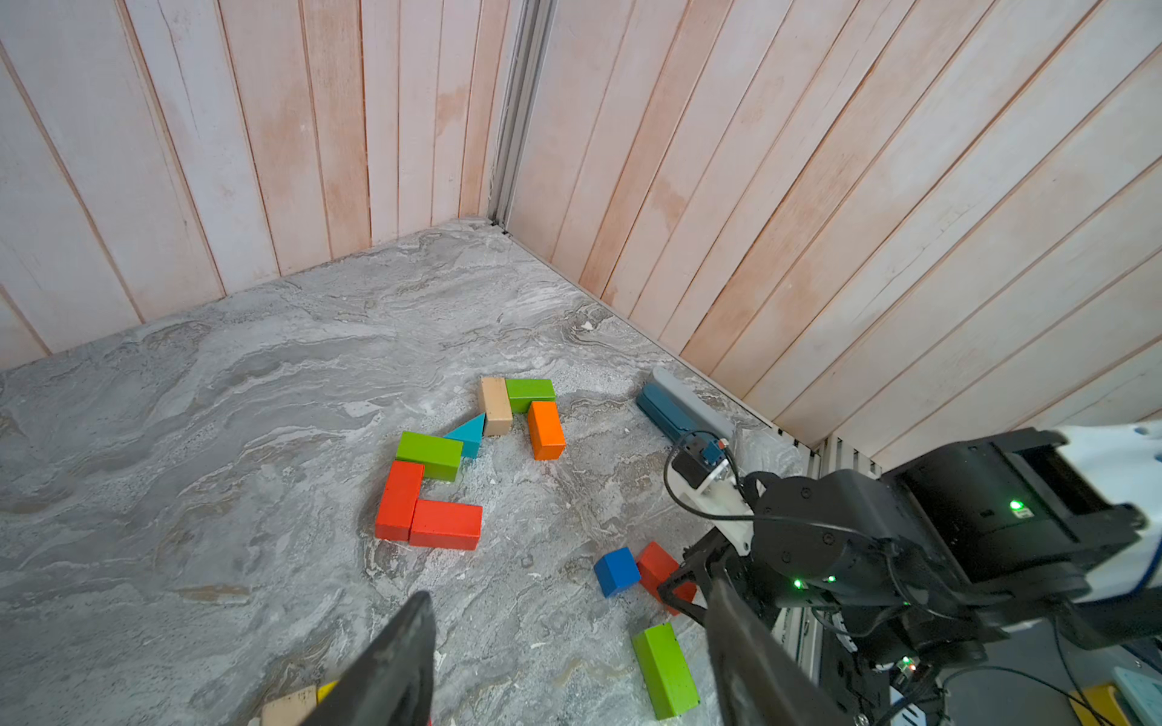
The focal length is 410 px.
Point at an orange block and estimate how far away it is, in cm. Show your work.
Pixel: (546, 434)
Opposite edges: (541, 401), (551, 459)
Span in pixels = √((551 - 541)² + (459 - 401)²) = 59 px
Actual span ≈ 6.5 cm
Distance from the camera = focal length · actual span / span in pixels = 410 · 6.5 / 59 = 45.2 cm
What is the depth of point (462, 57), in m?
0.572
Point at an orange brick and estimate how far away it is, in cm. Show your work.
Pixel: (445, 523)
Opposite edges: (412, 522), (481, 529)
Span in pixels = √((481 - 412)² + (529 - 522)²) = 69 px
Actual span ≈ 6.0 cm
Distance from the camera = focal length · actual span / span in pixels = 410 · 6.0 / 69 = 35.7 cm
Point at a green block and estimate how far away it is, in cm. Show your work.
Pixel: (672, 686)
Opposite edges: (644, 678), (686, 664)
Span in pixels = √((686 - 644)² + (678 - 664)²) = 44 px
Actual span ≈ 3.8 cm
Distance from the camera = focal length · actual span / span in pixels = 410 · 3.8 / 44 = 35.4 cm
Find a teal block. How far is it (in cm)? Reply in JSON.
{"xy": [469, 432], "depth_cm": 43.2}
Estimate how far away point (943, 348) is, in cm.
57.1
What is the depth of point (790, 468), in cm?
60.7
